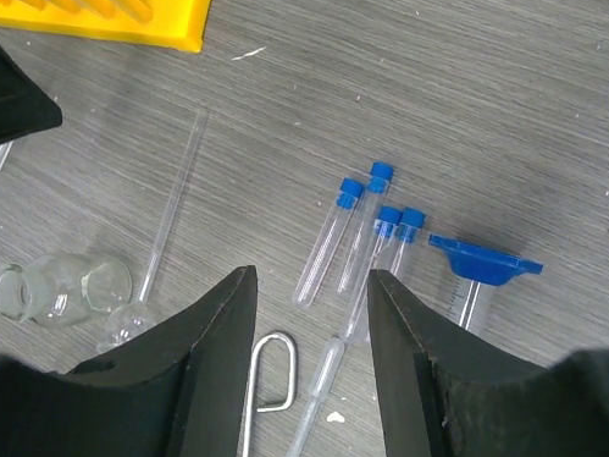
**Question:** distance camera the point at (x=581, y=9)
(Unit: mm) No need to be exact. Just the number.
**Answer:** 265

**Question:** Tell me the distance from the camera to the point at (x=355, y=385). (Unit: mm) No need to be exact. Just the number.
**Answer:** 289

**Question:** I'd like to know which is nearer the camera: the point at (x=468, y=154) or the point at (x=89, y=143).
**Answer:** point at (x=468, y=154)

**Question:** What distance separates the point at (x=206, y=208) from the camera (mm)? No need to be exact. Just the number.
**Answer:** 325

